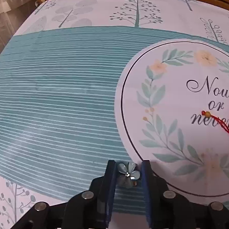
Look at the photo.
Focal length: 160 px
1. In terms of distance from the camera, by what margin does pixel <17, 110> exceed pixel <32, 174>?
3.2 cm.
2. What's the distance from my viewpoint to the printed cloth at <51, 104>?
16.2 cm.
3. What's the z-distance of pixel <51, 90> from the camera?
17.2 cm.
